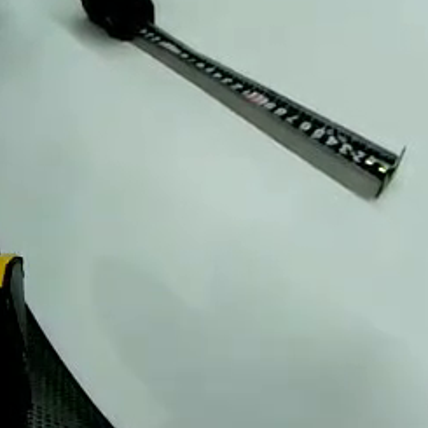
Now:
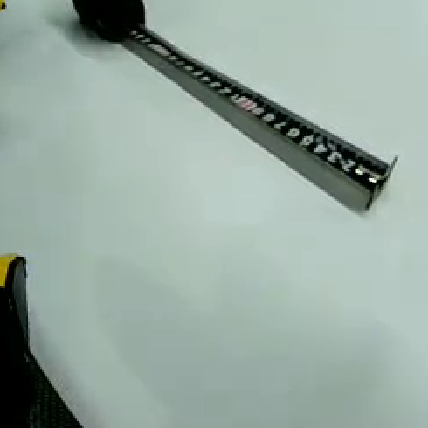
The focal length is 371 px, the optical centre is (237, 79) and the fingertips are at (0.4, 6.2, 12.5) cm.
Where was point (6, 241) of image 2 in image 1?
[21, 237]
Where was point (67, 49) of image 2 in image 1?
[75, 47]
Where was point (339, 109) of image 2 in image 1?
[347, 103]
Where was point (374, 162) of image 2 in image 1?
[383, 153]
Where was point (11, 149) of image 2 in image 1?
[15, 146]
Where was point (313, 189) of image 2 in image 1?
[325, 180]
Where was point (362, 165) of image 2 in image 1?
[372, 155]
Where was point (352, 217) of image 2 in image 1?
[362, 206]
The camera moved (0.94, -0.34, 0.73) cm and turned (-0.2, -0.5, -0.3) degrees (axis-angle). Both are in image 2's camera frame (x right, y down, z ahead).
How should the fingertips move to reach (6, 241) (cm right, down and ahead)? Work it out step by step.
Match in image 1: (21, 237)
Lens distortion: too large to triangulate
Depth ~ 16.7 cm
Right of the camera ~ -13.2 cm
Down from the camera ~ 9.3 cm
Offset = (right, down, depth) - fingertips = (-13.2, 9.3, 16.7) - (0.4, 6.2, 12.5) = (-13.6, 3.1, 4.2) cm
Between the fingers? no
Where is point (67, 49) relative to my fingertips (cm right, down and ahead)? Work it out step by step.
Match in image 1: (75, 47)
Lens distortion: too large to triangulate
Depth ~ 30.4 cm
Right of the camera ~ -15.1 cm
Down from the camera ~ -2.6 cm
Offset = (right, down, depth) - fingertips = (-15.1, -2.6, 30.4) - (0.4, 6.2, 12.5) = (-15.5, -8.8, 17.9) cm
Between the fingers? no
